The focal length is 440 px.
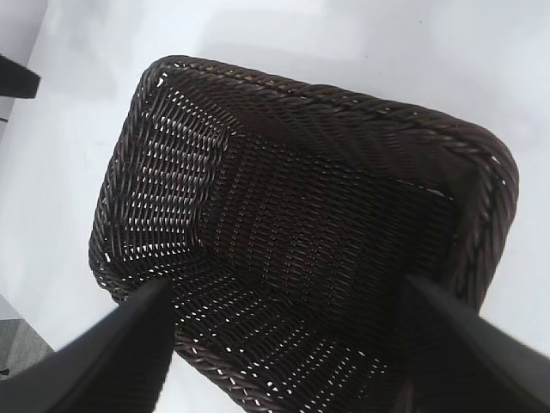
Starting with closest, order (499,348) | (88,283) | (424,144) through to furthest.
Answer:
(499,348) → (424,144) → (88,283)

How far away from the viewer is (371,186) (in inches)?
13.16

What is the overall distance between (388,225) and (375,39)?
153 mm

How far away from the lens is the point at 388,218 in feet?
1.064

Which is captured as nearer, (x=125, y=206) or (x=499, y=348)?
(x=499, y=348)

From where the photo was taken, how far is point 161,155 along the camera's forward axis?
38.5 cm

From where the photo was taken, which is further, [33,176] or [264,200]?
[33,176]

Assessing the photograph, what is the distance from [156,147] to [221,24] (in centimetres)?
16.1

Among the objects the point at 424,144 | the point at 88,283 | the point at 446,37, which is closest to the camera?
the point at 424,144

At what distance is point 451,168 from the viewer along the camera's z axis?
0.766 feet

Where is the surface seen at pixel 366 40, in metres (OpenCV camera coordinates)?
(0.071, -0.131, 0.358)

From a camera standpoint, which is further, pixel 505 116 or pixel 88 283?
pixel 88 283

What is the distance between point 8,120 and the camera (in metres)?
0.708

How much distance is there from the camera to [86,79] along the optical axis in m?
0.605

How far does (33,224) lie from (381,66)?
53.5cm

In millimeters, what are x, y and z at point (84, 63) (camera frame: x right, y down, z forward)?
(-273, -192, 611)

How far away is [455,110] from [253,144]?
0.573 feet

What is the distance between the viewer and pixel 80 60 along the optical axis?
2.029ft

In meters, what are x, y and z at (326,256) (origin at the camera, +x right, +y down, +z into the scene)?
(0.037, 0.045, 0.342)

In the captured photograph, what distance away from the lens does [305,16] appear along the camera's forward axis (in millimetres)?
394

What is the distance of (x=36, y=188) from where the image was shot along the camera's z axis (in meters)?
0.635

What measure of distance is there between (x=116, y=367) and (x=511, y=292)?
255mm

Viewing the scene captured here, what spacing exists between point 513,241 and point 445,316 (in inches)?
8.36
